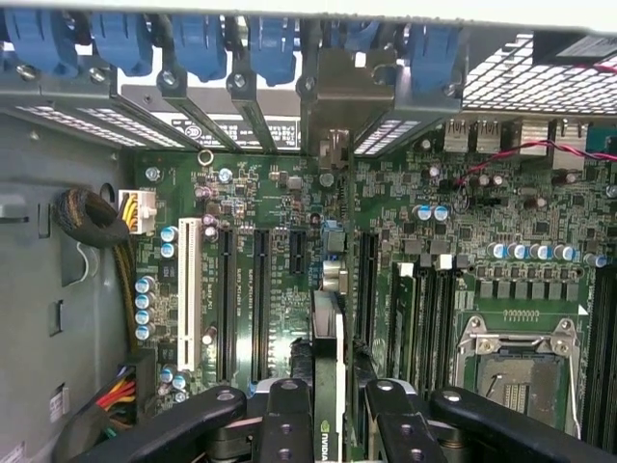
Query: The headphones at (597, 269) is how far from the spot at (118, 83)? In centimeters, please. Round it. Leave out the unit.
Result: no headphones in view
Query: Give a pixel on a shiny metal processor socket, and its distance along the optical axis in centimeters.
Result: (511, 372), 23 centimetres
Query: Give the depth of the spot at (576, 393) relative to the camera. In centimeters, please. Round it. Leave out the unit.
Result: 23
